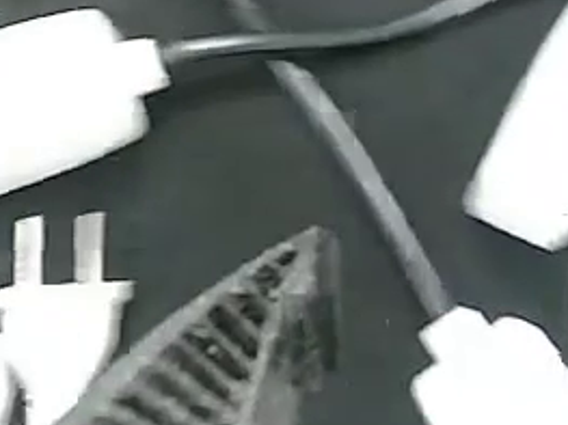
Are the camera and pixel (98, 67) separated by more than 40cm? Write 1 for yes and 0 for no.
0

How far is pixel (152, 100) from me, looking through this camera, in centimetres?
23cm

how far between pixel (52, 288) and pixel (238, 121)
[centimetres]
5cm

How much distance lies between pixel (420, 249) and pixel (68, 70), point to point, in centimetres?
8cm

So how far away from us is pixel (52, 288) in this picture, in centimetres?
22cm

Distance of pixel (238, 121) from camera < 36cm? Write 1 for yes and 0 for no.
1

